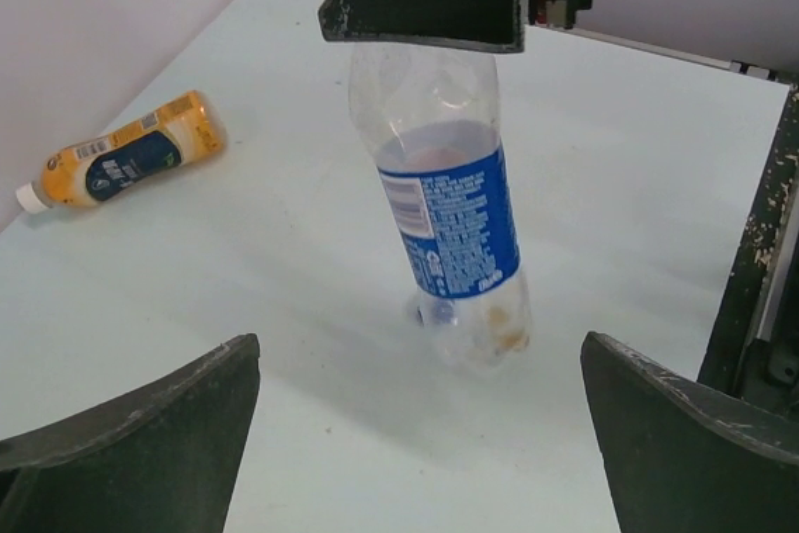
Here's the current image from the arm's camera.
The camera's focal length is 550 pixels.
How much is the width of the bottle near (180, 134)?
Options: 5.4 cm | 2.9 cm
5.4 cm

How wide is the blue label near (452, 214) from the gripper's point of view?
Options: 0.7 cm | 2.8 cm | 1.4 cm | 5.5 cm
5.5 cm

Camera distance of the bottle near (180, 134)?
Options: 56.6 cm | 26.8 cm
56.6 cm

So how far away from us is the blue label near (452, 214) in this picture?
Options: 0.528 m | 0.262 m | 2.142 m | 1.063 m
0.262 m

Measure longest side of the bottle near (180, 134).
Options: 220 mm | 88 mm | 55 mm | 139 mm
220 mm

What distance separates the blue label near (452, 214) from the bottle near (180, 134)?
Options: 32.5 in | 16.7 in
16.7 in

